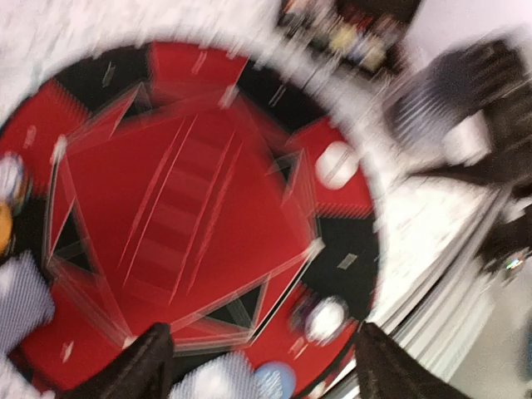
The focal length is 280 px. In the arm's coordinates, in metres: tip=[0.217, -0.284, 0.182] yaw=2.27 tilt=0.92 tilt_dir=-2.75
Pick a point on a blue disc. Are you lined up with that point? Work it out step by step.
Blue disc: pixel (276, 376)
Spot straight below the gripper: (197, 323)
Error right in the image ≈ 0.076 m
Error up in the image ≈ -0.053 m
Image right, in the arm's axes = (cos(yaw), sin(yaw)) = (cos(2.27), sin(2.27)) = (-0.644, 0.765)
Image up, in the arm's axes = (-sin(yaw), cos(yaw)) = (-0.765, -0.644)
Move = error right × image right + error up × image up = 0.076 × (-0.644, 0.765) + (-0.053) × (-0.765, -0.644) = (-0.008, 0.092) m
Target = tip + move = (0.217, -0.284) + (-0.008, 0.092) = (0.209, -0.192) m
Distance to move = √((-0.008)² + 0.092²) = 0.092 m
Lined up (within 0.02 m)? 0.092 ≥ 0.02, so no
